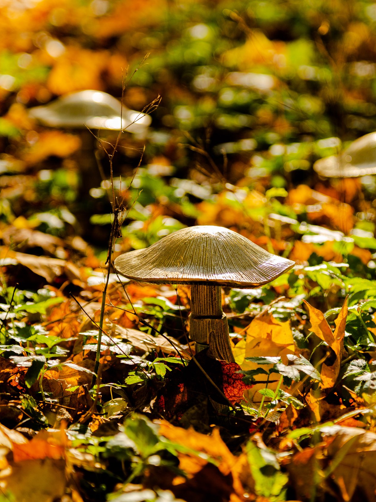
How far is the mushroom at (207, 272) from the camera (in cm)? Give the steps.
Edge pixels: (113, 261), (228, 332)
Physical size ≈ 16.8 cm
Size in pixels = sqrt((228 - 113)^2 + (332 - 261)^2) = 135 px
Focal length ≈ 1470 px
Depth = focal length * physical size / size in pixels = 1470 * 16.8 / 135 = 182.9 cm
